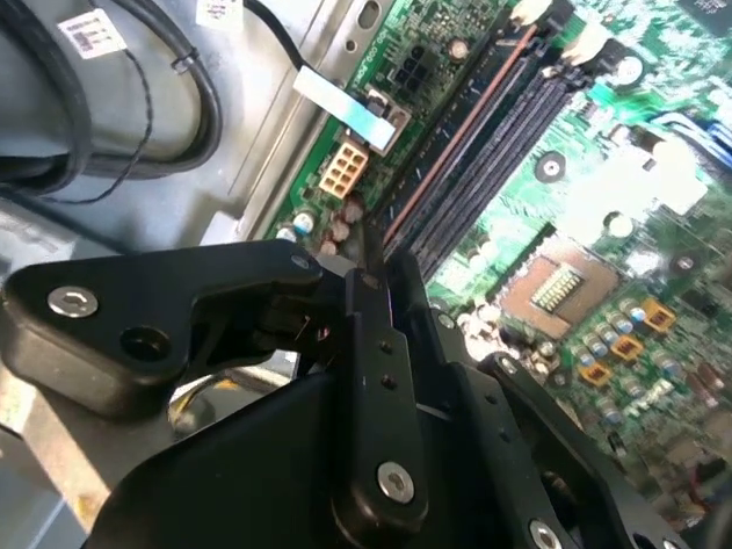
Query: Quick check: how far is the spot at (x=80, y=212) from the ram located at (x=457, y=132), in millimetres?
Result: 161 millimetres
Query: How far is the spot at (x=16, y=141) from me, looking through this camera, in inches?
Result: 7.1 inches
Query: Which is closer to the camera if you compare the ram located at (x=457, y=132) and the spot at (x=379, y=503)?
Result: the spot at (x=379, y=503)
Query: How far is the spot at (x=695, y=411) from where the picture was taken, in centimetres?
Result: 23.0 centimetres
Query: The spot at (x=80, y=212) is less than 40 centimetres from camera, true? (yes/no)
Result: yes
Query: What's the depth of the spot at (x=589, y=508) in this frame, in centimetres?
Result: 8.5 centimetres
